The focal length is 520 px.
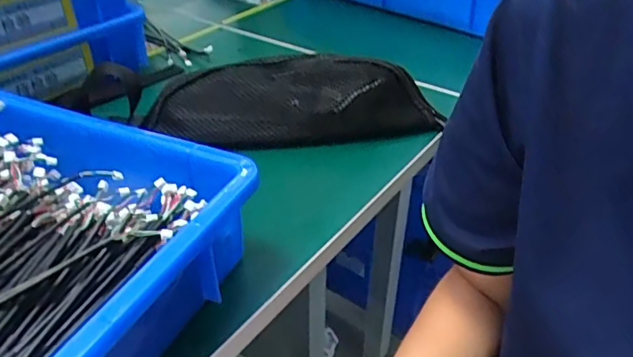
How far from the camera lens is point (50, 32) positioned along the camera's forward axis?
0.552 meters

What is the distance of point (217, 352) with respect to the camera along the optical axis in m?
0.311

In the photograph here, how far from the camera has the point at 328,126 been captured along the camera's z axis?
0.484 m

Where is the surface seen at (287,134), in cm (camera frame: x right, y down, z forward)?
(-2.7, -4.2, 49.0)

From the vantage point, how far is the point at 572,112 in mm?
259

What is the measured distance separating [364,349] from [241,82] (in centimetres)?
73.3

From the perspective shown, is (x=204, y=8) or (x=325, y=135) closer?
(x=325, y=135)

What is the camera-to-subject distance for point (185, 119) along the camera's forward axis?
0.488 meters

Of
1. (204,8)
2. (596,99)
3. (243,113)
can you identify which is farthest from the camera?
(204,8)

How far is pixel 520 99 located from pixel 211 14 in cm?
63.8

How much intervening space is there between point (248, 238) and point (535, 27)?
0.242 m

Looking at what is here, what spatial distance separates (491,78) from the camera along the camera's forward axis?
299 mm

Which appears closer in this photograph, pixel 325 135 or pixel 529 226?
pixel 529 226

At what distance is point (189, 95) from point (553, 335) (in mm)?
357

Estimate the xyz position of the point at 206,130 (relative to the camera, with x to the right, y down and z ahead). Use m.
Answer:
(-0.103, -0.045, 0.484)

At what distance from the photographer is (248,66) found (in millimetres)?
505

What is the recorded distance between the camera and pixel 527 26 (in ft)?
0.874

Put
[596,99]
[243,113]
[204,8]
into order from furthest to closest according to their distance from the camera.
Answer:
[204,8], [243,113], [596,99]

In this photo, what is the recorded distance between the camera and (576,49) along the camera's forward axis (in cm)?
25.1

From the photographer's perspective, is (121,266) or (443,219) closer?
(121,266)

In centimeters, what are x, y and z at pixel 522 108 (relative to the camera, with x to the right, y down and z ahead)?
(11.1, -3.7, 27.8)

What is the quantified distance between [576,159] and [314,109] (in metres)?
0.269

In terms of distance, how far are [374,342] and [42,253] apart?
0.840 metres
